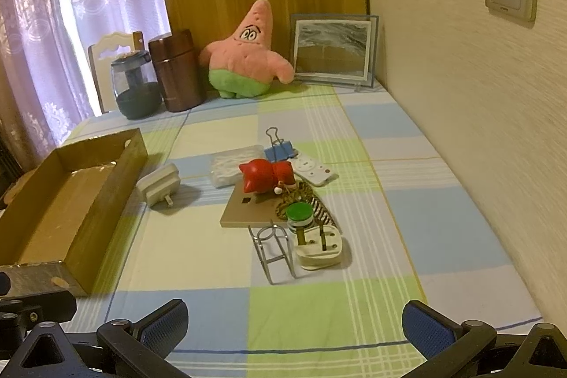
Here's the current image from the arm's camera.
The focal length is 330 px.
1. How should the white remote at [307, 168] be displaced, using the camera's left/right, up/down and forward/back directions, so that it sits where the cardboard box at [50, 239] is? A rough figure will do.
0.41 metres to the left, 0.10 metres down, 0.04 metres back
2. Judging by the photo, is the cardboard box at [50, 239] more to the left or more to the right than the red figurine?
left
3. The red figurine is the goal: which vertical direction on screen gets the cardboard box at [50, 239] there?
up
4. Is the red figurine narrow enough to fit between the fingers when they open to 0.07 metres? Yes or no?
yes
